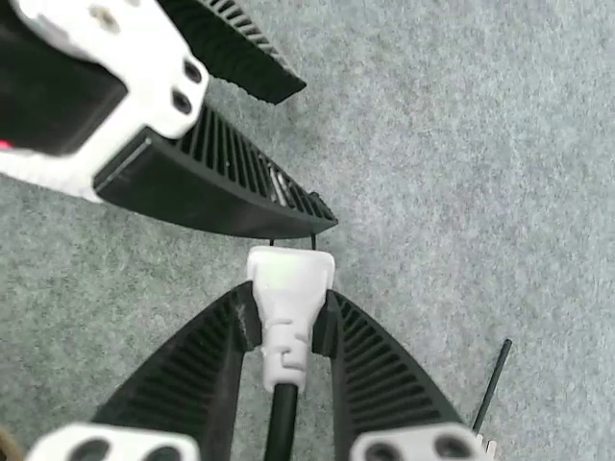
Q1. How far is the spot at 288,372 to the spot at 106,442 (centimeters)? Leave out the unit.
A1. 4.9

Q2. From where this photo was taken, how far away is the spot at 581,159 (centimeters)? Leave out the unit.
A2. 35.2

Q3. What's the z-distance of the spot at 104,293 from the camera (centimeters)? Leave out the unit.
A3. 19.6

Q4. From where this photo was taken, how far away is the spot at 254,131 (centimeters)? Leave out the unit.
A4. 22.6

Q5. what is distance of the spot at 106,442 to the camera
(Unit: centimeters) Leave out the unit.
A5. 6.9

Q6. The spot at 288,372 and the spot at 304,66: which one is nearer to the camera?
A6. spot at 288,372

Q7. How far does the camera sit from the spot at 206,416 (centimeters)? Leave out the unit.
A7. 8.1

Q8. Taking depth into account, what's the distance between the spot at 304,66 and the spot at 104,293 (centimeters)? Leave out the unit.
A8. 15.4

